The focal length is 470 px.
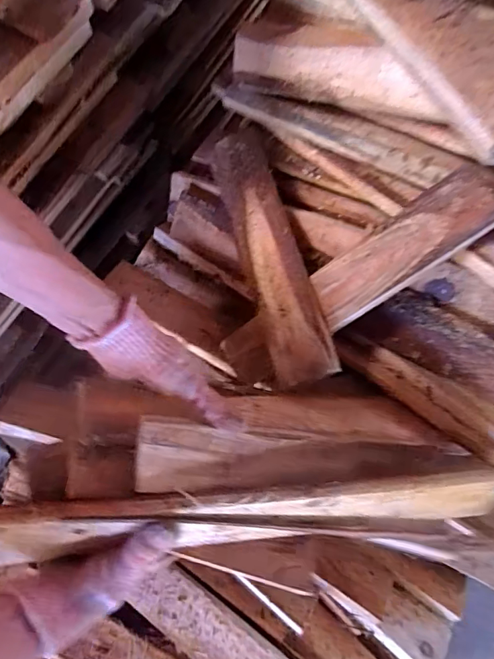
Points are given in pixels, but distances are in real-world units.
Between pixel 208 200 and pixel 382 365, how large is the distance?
0.286 meters

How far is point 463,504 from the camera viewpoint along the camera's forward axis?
1.555 ft

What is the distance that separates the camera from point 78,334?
1.244ft

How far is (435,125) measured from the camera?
44.7 centimetres

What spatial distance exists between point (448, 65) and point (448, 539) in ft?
1.461

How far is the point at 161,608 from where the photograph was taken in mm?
536

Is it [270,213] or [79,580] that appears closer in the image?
[79,580]

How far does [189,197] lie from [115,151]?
15.8 cm

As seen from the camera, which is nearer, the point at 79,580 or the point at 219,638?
the point at 79,580

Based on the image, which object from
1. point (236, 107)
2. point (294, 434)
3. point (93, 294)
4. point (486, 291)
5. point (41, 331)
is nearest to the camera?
point (93, 294)

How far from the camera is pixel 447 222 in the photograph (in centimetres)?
42.7

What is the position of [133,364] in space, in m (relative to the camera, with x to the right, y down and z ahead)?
(-0.095, 0.030, 0.391)

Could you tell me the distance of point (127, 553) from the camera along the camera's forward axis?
379mm

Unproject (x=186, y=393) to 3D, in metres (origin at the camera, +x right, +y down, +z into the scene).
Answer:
(-0.052, 0.055, 0.400)

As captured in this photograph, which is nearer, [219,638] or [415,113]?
[415,113]

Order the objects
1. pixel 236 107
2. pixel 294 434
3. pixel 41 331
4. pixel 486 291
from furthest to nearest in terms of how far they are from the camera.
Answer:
pixel 41 331 > pixel 236 107 > pixel 486 291 > pixel 294 434

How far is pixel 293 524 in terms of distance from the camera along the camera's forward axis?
427 millimetres

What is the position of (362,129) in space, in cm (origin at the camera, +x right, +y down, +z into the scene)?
(12.0, -20.7, 49.7)

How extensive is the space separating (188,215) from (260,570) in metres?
0.409

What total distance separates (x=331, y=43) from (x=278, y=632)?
64.9 cm

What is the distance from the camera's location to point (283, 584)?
449mm

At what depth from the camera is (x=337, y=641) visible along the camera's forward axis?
1.853 feet

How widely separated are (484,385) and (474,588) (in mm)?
1412
